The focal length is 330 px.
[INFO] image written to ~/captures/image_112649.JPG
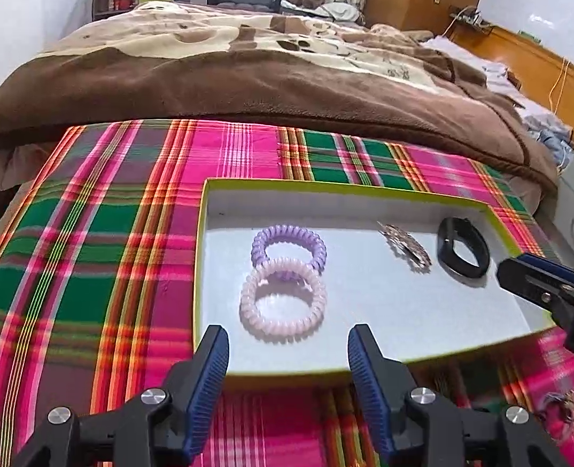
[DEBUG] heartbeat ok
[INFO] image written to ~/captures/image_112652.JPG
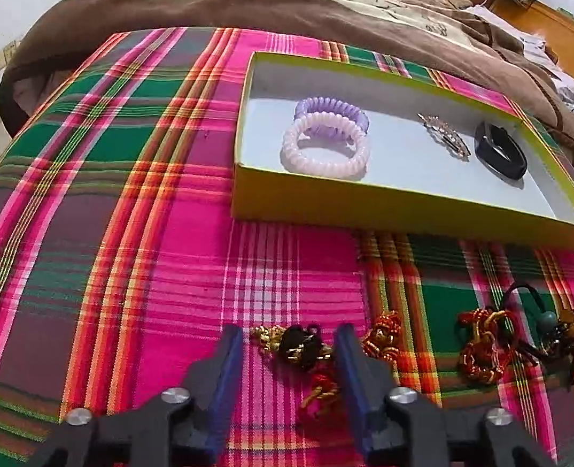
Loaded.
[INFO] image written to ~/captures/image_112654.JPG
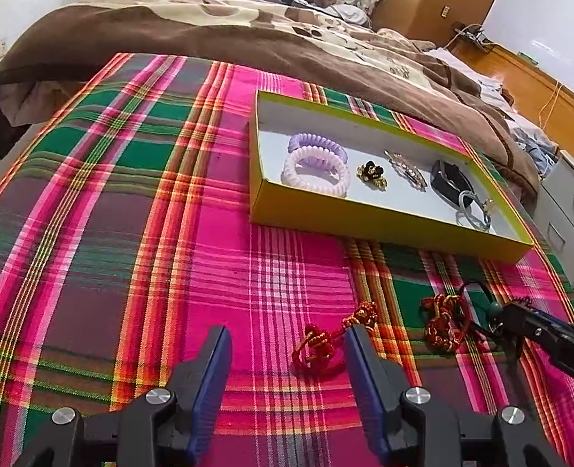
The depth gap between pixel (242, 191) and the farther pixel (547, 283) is 6 centimeters.
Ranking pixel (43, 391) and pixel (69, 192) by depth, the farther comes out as pixel (69, 192).
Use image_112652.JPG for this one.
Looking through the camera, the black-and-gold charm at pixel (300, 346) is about 12 centimeters away.
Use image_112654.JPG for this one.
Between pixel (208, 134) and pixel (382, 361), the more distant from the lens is pixel (208, 134).
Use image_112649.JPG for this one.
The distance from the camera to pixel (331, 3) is 220 centimeters.
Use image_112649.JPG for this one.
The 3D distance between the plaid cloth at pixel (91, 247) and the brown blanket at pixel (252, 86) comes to 54 centimeters.
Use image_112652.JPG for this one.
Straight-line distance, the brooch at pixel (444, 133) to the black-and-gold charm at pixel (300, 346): 22 centimeters.
